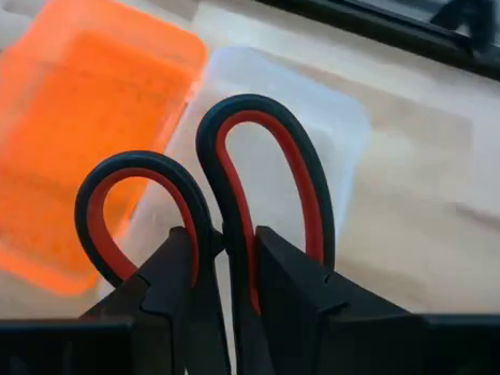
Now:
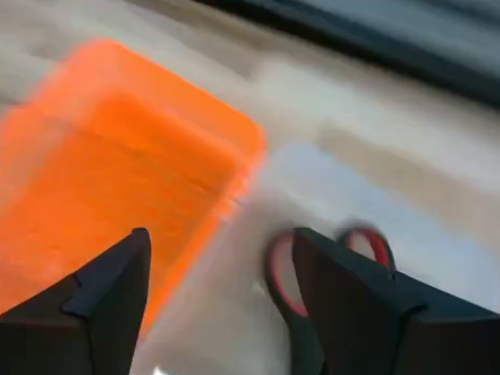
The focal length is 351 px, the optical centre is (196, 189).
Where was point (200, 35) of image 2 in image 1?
out of view
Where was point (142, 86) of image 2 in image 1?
[107, 29]
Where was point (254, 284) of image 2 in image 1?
hidden
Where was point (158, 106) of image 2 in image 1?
[123, 44]
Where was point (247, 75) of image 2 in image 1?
[187, 16]
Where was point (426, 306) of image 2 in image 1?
on the gripper
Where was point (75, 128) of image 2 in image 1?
[58, 66]
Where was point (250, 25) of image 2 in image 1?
out of view
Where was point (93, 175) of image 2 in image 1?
[81, 99]
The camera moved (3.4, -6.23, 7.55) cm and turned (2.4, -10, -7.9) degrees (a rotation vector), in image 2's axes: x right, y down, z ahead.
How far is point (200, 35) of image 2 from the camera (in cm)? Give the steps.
Match in image 1: out of view, so can't triangulate
Depth ~ 26.8 cm
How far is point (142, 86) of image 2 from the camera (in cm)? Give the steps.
Match in image 1: (107, 29)
Lens distortion: small
Corrected for the turn = (107, 29) rotated by (-2.4, 10, 7.9) degrees = (192, 44)
Disparity in x = 192 - 142 = 50 px
Pixels from centre = 192 - 196 = -4 px
Depth = (focal length * move right - pixels from centre * move ahead) / disparity = (351 * 3.4 - (-4) * 7.55) / 50 = (1193.4 - (-30.2)) / 50 = 1223.6 / 50 = 24.5 cm
